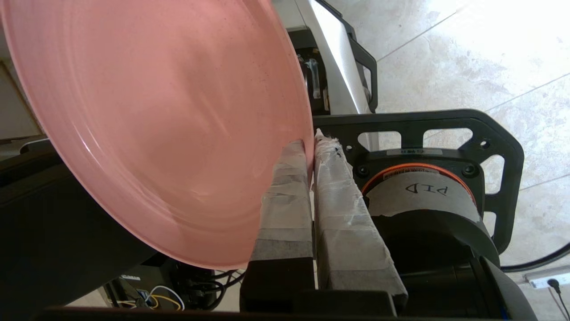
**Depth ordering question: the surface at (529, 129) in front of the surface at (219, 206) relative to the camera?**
no

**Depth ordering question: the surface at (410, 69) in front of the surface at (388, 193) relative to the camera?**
no

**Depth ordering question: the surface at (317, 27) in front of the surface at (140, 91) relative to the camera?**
no

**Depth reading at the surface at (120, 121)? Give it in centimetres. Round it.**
21 centimetres

